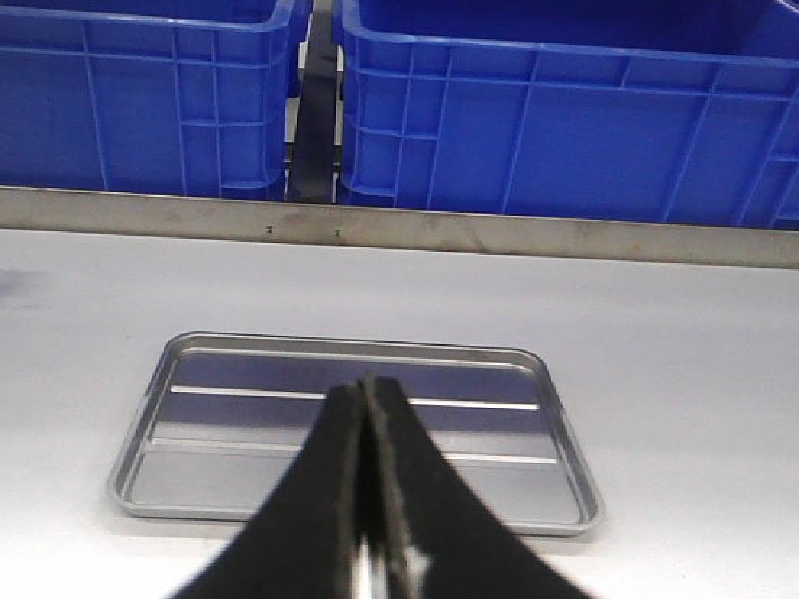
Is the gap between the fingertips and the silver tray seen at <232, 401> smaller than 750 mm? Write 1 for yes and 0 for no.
1
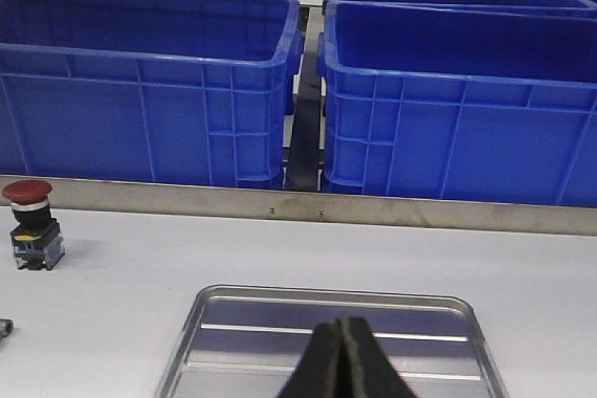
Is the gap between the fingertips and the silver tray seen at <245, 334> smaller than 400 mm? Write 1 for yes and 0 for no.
1
